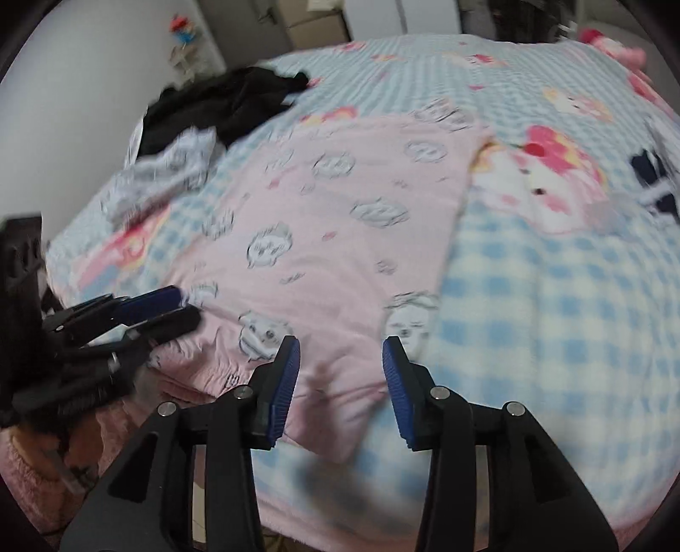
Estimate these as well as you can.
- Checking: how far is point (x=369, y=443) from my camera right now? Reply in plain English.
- Its depth is about 112 millimetres.
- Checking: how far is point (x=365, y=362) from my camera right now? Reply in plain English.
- Its depth is about 136 millimetres.
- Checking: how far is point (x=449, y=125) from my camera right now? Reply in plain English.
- Its depth is about 254 millimetres.
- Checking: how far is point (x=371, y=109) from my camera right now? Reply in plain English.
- Its depth is about 338 millimetres.
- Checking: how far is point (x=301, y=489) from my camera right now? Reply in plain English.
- Its depth is about 106 millimetres.
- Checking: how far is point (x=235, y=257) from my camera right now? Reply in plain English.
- Its depth is about 211 millimetres.
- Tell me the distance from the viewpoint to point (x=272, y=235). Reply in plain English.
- About 212 millimetres.
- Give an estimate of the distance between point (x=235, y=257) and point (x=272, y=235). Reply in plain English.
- Roughly 37 millimetres.
